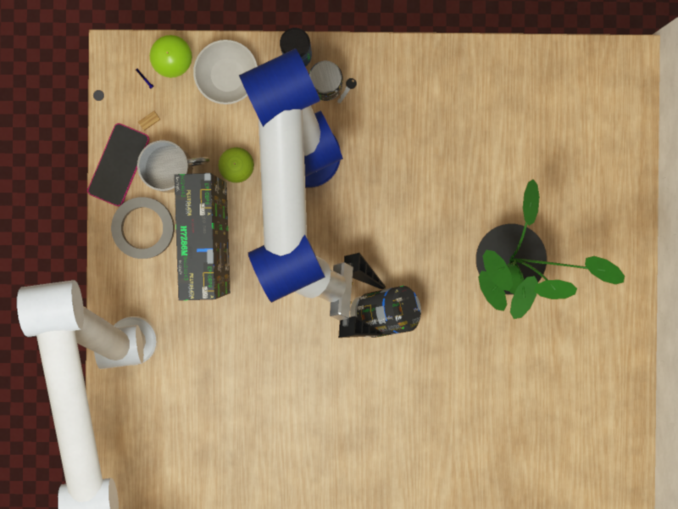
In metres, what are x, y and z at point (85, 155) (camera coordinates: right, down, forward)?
(-0.647, -0.252, 3.094)

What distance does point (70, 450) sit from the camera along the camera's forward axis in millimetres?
1685

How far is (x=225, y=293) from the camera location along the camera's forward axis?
7.001 feet

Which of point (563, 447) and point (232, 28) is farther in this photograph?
point (232, 28)

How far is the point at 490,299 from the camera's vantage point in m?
2.014

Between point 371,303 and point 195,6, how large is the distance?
4.225ft

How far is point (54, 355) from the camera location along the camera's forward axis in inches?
64.03

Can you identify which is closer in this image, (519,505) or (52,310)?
(52,310)

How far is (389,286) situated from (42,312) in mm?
791

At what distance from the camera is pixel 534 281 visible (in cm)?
199.1

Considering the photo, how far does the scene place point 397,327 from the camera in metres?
2.088

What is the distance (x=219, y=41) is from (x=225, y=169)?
230mm

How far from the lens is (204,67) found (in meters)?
2.205

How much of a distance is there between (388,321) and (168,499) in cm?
53.7

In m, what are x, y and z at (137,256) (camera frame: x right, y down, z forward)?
(-0.364, 0.004, 2.197)

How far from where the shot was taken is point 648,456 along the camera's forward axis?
87.49 inches

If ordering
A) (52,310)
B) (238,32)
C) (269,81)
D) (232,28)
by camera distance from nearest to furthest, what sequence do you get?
(52,310) < (269,81) < (238,32) < (232,28)
